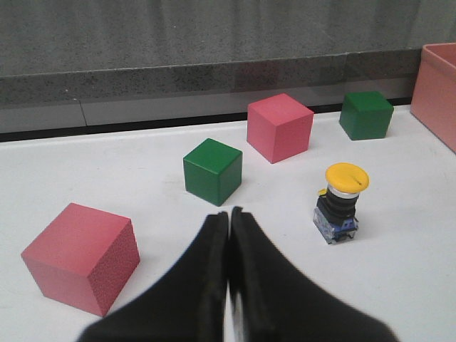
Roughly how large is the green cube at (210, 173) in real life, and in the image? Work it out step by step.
Real size ≈ 6.6 cm
Edge pixels: (199, 197), (224, 145)
Size in pixels = sqrt((224 - 199)^2 + (197 - 145)^2) = 58 px
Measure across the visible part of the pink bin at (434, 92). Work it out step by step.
Real size ≈ 12.2 cm
Edge pixels: (433, 44), (433, 132)
Size in pixels = 132 - 44 = 88 px
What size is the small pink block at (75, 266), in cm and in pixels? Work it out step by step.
Real size ≈ 8.4 cm
Edge pixels: (54, 299), (109, 213)
Size in pixels = sqrt((109 - 54)^2 + (299 - 213)^2) = 102 px
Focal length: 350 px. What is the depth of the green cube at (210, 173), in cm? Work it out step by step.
Distance = focal length * real size / size in pixels = 350 * 6.6 / 58 = 39.8 cm
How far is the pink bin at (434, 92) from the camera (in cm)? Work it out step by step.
Distance = focal length * real size / size in pixels = 350 * 12.2 / 88 = 48.5 cm
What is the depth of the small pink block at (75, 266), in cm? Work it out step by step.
Distance = focal length * real size / size in pixels = 350 * 8.4 / 102 = 28.8 cm
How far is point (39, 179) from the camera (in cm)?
42.7
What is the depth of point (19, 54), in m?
0.48
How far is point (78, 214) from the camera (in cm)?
30.5
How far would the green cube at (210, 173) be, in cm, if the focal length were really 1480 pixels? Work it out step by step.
Distance = focal length * real size / size in pixels = 1480 * 6.6 / 58 = 168.4 cm
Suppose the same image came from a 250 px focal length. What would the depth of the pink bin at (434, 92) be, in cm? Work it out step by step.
Distance = focal length * real size / size in pixels = 250 * 12.2 / 88 = 34.7 cm
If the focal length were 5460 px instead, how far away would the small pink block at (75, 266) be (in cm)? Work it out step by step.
Distance = focal length * real size / size in pixels = 5460 * 8.4 / 102 = 449.6 cm
